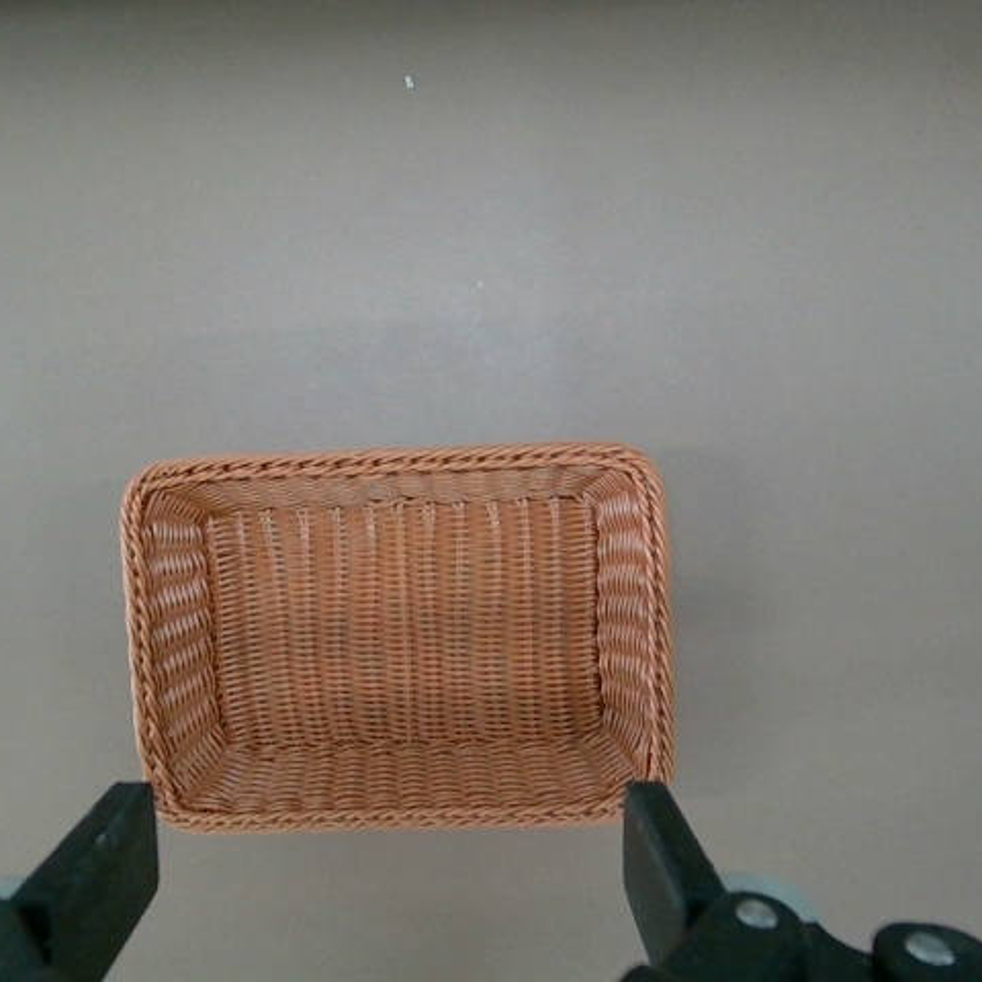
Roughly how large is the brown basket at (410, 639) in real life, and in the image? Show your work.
True span ~ 33.9 cm
Edge pixels: (132, 645), (667, 631)
Span in pixels = sqrt((667 - 132)**2 + (645 - 631)**2) = 535 px
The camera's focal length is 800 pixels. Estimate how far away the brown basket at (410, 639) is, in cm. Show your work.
Depth = focal length * true span / span in pixels = 800 * 33.9 / 535 = 50.7 cm
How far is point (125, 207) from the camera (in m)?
0.547
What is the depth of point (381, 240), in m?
0.544
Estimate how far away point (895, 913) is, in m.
0.567
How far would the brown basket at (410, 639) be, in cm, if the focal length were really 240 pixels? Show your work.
Depth = focal length * true span / span in pixels = 240 * 33.9 / 535 = 15.2 cm
